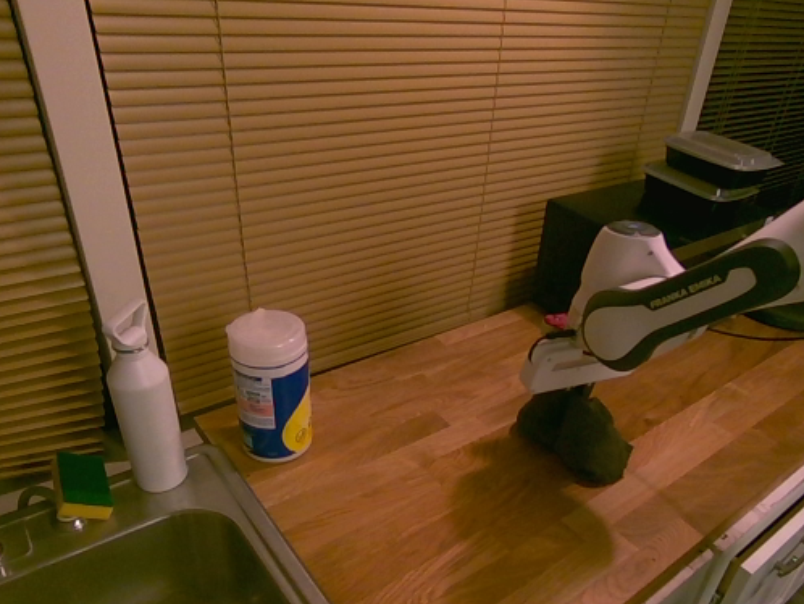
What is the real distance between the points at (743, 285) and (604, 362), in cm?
18.1
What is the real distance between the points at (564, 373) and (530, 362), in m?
0.056
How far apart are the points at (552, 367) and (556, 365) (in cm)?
0.7
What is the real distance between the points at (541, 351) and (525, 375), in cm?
4.7
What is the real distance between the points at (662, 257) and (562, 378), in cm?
22.6
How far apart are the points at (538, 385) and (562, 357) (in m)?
0.052
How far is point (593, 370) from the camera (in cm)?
94.7
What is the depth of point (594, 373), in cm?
95.4
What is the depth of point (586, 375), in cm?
94.7
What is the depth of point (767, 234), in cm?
62.1
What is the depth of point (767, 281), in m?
0.613
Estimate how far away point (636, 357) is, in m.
0.730
